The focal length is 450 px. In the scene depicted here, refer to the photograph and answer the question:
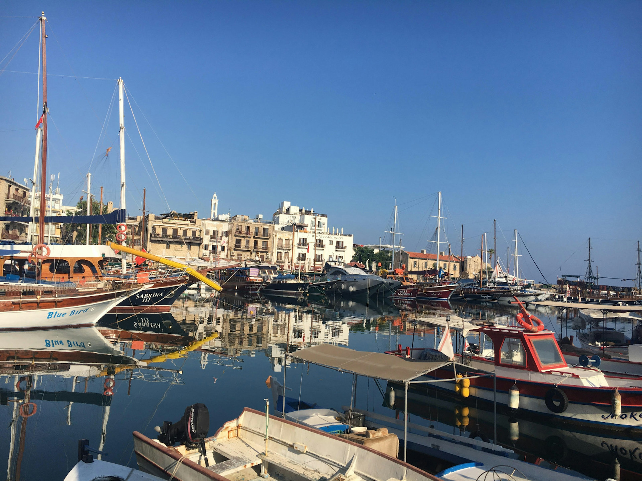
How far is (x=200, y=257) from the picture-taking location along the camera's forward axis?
2697 inches

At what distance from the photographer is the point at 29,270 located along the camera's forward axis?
35969mm

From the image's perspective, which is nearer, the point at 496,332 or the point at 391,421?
the point at 391,421

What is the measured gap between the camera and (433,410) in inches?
555

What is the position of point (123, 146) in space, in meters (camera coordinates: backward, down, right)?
(-30.95, -6.53, -13.66)

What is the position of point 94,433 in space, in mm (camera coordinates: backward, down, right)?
(-11055, 4783, -5611)

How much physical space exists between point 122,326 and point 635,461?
26.0 m

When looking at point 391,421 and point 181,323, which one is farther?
point 181,323

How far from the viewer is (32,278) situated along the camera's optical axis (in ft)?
107

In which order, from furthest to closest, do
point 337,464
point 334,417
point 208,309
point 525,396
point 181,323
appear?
1. point 208,309
2. point 181,323
3. point 525,396
4. point 334,417
5. point 337,464

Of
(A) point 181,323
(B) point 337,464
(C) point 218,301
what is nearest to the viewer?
(B) point 337,464

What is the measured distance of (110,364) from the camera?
17531 millimetres

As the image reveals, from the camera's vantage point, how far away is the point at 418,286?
5956cm

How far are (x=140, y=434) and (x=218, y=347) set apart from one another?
44.2 feet

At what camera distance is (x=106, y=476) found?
290 inches

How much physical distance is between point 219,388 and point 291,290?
4338 cm

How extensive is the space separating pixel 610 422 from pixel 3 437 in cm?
1521

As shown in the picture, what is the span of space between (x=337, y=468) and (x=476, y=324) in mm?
10527

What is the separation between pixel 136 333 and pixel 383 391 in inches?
599

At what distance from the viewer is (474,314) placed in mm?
41281

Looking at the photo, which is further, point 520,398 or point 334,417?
point 520,398

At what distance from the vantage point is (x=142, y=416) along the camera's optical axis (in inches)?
489

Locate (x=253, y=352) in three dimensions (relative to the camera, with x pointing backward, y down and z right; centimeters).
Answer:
(-2147, 539, -324)
